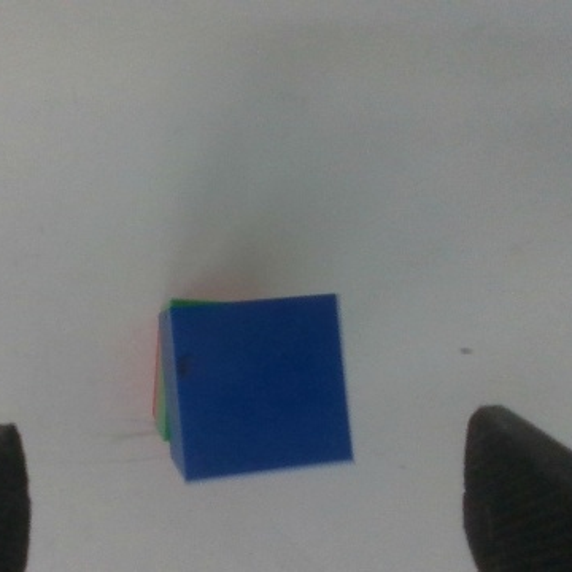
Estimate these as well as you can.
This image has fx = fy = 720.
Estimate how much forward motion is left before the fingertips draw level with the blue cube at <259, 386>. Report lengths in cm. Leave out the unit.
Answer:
9
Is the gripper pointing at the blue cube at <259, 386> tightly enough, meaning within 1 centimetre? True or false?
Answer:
False
